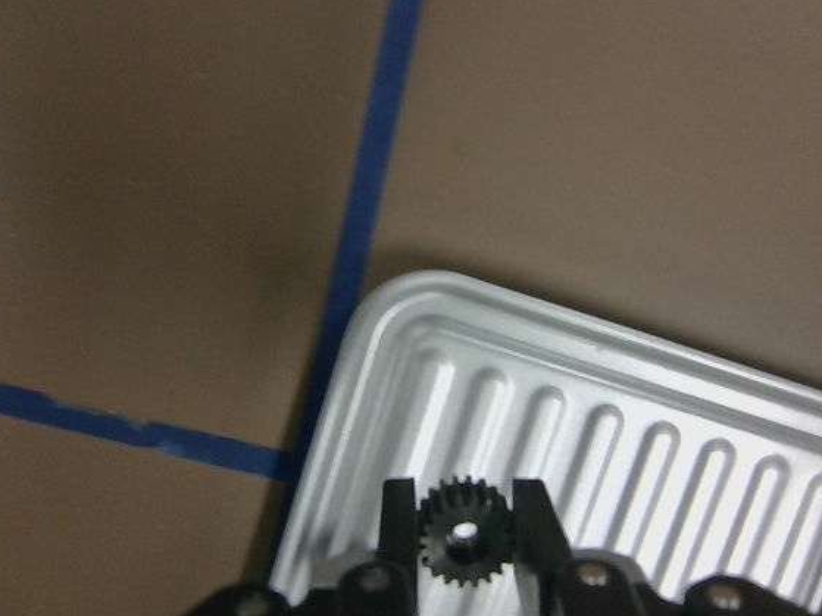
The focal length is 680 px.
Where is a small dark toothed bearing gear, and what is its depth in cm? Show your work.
Location: (466, 544)
Edge pixels: (466, 477), (466, 582)
Size in the image = 582 − 477 = 105 px
True size ≈ 2.0 cm
Distance = focal length × true size ÷ size in the image = 680 × 2.0 ÷ 105 = 13.0 cm
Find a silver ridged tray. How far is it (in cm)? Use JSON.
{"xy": [693, 463], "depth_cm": 22.6}
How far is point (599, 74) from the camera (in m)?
0.212
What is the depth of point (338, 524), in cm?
22.2
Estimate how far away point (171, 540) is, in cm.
22.2
